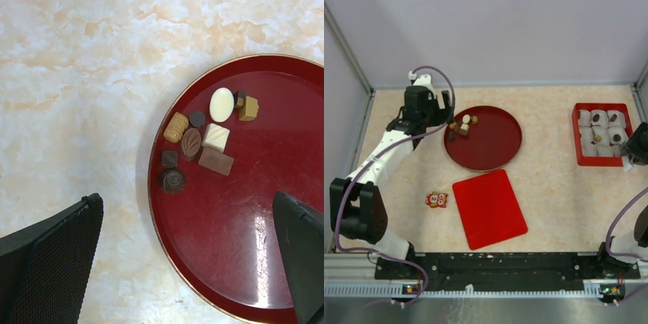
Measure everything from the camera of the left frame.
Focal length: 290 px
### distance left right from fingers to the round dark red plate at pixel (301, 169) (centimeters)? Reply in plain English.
The TCP must translate sideways to align with the round dark red plate at pixel (301, 169), by 14 centimeters right.

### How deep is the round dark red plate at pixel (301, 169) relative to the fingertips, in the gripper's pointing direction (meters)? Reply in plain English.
The approach-axis offset between the TCP and the round dark red plate at pixel (301, 169) is 0.14 meters.

